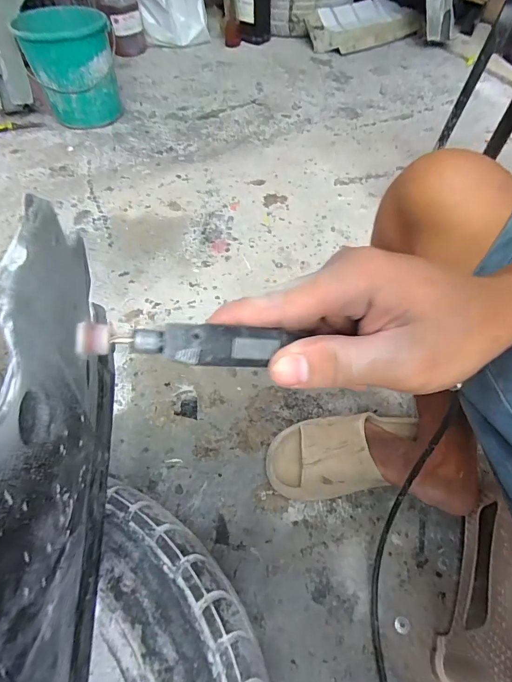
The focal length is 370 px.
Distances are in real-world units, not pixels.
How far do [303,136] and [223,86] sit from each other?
50.4 centimetres

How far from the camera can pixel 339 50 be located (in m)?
1.690

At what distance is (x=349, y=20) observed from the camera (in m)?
1.750

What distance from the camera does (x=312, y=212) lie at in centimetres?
101.3

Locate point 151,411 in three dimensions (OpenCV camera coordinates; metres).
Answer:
(-0.193, 0.131, 0.674)

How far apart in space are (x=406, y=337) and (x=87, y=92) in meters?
1.483

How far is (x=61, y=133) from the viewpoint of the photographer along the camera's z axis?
4.223 feet

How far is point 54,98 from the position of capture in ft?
4.156

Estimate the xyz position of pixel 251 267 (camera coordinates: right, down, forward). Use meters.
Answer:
(-0.010, -0.180, 0.902)

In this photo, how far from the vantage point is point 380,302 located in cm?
16.1

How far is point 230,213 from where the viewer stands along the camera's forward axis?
40.34 inches

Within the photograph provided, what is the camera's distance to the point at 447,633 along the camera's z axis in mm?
476

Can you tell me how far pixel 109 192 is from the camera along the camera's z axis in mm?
1082

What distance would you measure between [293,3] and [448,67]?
2.537 ft

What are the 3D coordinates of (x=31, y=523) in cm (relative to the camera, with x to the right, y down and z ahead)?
(-10.3, 8.4, 16.8)

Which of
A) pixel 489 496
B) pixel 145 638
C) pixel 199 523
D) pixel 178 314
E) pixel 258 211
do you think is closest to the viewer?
pixel 145 638

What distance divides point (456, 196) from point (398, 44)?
196.4 centimetres

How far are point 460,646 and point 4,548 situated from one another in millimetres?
527

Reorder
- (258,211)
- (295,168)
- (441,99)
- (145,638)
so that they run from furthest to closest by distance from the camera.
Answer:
(441,99)
(295,168)
(258,211)
(145,638)

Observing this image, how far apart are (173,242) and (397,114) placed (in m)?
1.013

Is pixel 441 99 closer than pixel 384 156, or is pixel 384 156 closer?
pixel 384 156

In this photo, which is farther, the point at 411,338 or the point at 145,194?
the point at 145,194

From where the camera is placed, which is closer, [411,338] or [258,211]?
[411,338]
